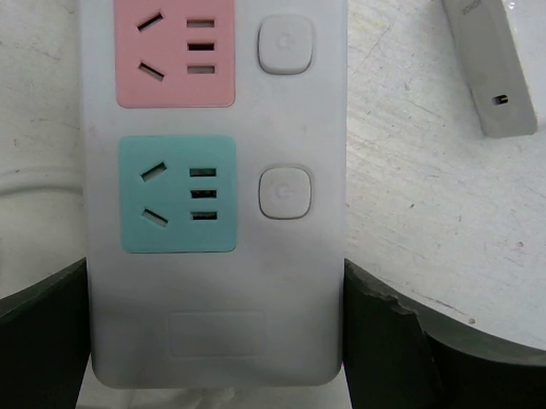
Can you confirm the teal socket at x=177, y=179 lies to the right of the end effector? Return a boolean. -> false
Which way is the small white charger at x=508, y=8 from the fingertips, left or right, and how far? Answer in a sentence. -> To be in line with the small white charger at x=508, y=8, the fingertips should slide 8.6 cm right.
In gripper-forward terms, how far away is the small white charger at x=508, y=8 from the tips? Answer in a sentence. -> The along-axis distance from the fingertips to the small white charger at x=508, y=8 works out to 4.3 cm.
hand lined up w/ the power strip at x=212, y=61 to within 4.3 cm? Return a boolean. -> false
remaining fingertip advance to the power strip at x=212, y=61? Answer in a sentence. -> Looking down the gripper's axis, the fingertips are behind the power strip at x=212, y=61 by 2.5 cm.
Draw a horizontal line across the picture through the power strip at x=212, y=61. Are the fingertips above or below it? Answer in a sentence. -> The fingertips appear below the power strip at x=212, y=61 in the picture.
